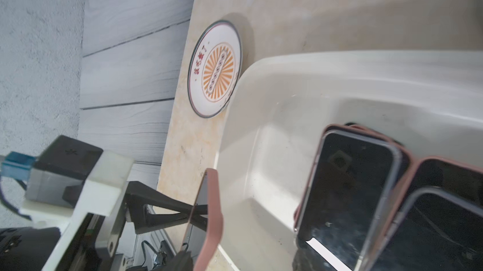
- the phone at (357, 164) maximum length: 130 mm
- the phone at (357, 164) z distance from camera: 202 mm
